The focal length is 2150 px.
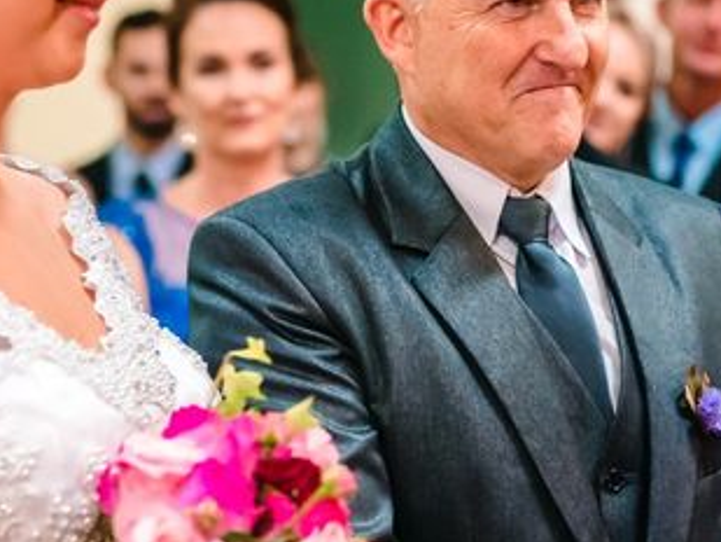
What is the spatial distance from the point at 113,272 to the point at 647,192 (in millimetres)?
704

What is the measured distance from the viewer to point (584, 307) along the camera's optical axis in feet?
8.33

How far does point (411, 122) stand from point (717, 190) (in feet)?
9.49

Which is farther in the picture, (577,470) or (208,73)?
(208,73)

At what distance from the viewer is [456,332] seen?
96.4 inches

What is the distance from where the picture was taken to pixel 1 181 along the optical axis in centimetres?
244

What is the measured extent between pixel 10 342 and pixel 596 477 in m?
0.69

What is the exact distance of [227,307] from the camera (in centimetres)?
252

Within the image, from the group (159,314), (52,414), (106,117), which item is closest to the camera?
(52,414)

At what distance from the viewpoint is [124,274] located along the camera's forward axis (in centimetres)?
255

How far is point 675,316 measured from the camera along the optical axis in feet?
8.44

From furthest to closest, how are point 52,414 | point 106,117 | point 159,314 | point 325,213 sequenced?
point 106,117
point 159,314
point 325,213
point 52,414

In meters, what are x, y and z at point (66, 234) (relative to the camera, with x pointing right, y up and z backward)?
(-0.34, 0.04, -2.52)

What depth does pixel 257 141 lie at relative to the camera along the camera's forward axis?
489 centimetres

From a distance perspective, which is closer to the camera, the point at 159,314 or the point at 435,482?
the point at 435,482

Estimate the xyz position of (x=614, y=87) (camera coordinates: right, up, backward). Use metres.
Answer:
(0.70, 0.50, -5.92)

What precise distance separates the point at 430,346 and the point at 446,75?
1.13 ft

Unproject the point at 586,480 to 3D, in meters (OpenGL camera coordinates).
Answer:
(0.26, -0.24, -2.42)

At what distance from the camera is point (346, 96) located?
1003 centimetres

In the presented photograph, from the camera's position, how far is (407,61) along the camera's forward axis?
2.64 meters

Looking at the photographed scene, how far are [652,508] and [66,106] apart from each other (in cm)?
785

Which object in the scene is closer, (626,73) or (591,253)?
(591,253)

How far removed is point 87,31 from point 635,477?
2.61 feet
